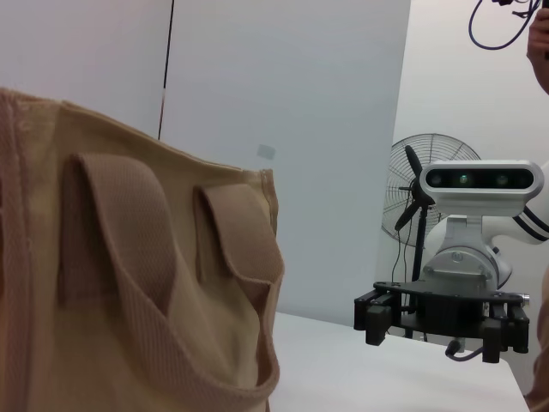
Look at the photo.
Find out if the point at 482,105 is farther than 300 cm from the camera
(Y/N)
N
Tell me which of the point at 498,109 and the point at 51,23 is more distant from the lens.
point at 498,109
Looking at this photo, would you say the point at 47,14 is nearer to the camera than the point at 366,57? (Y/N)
Y
